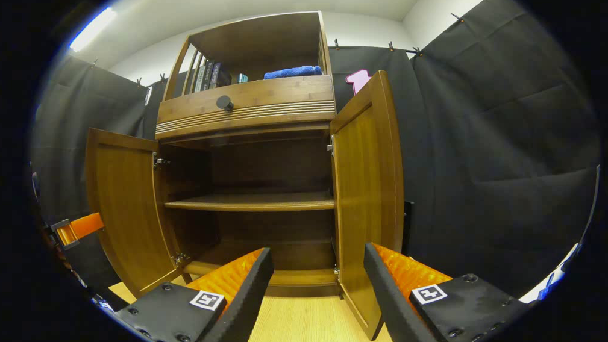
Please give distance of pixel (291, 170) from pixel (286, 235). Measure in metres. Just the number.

0.332

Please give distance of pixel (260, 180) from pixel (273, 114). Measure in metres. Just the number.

0.435

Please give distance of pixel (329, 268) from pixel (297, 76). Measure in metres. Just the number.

0.683

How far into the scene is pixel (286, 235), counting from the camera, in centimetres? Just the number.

81.8

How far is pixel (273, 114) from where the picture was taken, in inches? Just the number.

18.1

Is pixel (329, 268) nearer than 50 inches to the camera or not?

yes

